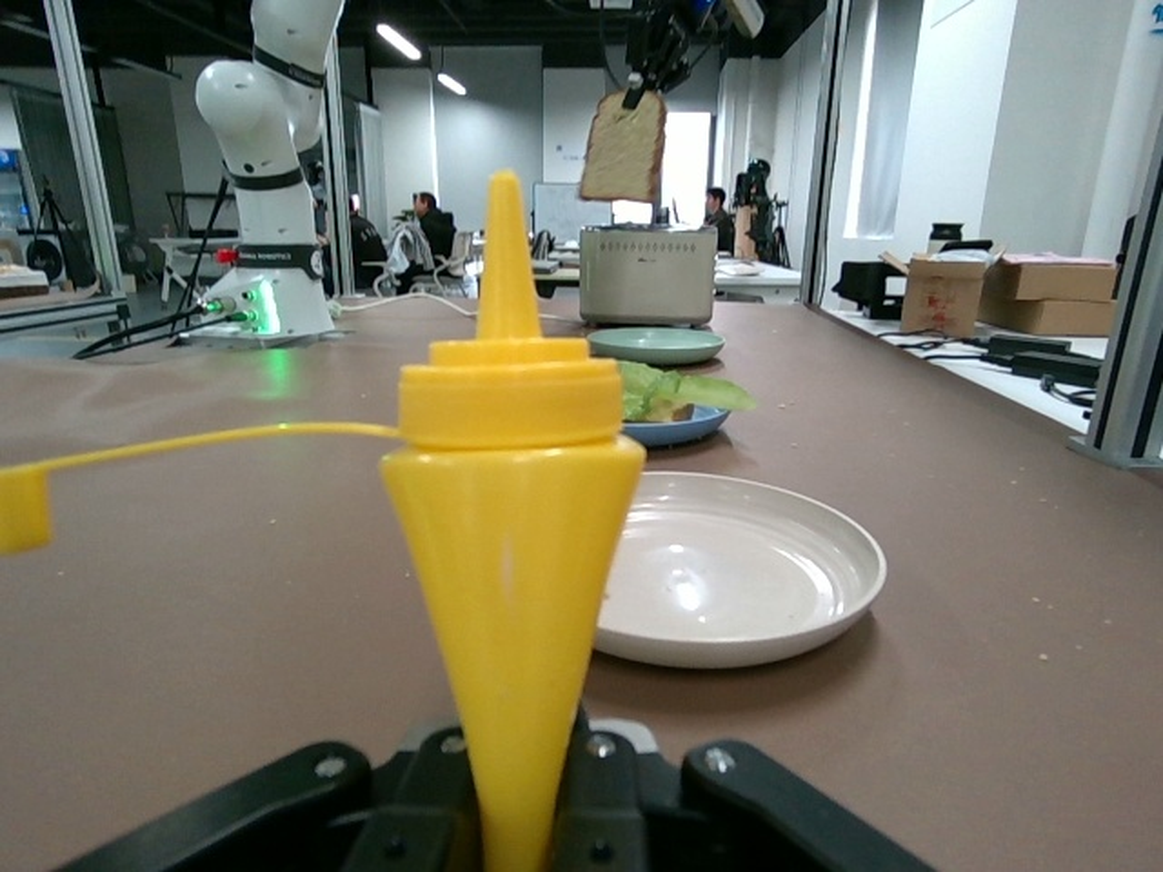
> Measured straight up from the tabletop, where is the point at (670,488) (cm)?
approximately 2.0 cm
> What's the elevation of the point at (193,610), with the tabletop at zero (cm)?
approximately 0.0 cm
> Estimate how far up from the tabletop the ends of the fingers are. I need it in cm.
approximately 7.6 cm
